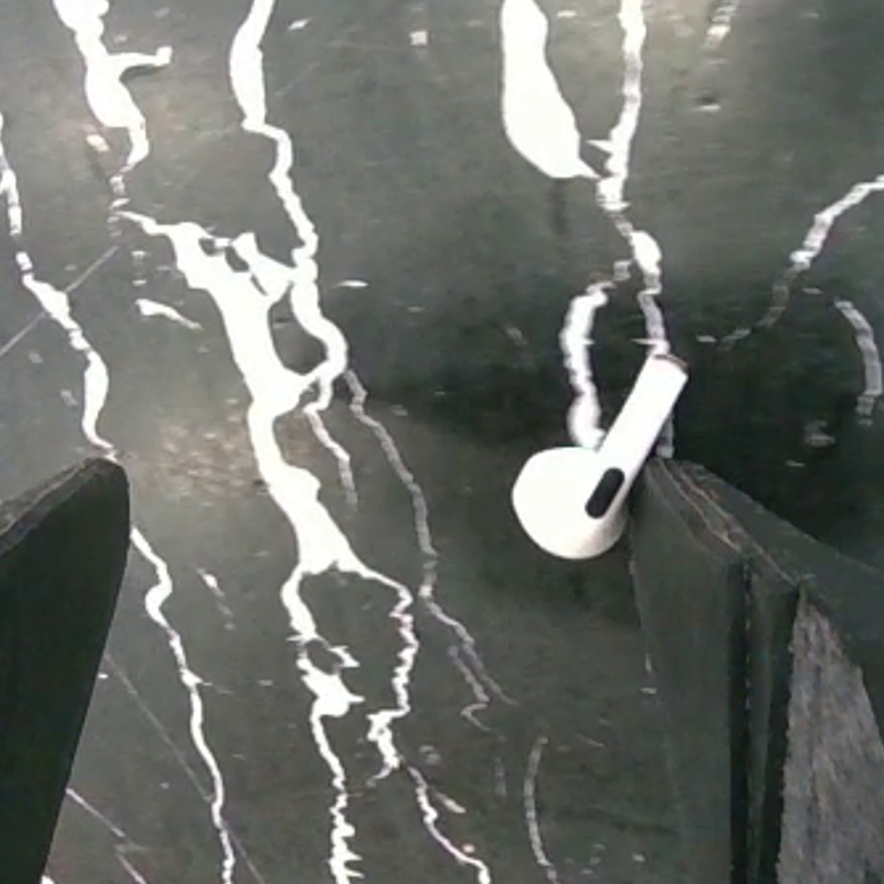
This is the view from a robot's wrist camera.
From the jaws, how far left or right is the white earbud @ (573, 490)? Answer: Right: 28 millimetres.
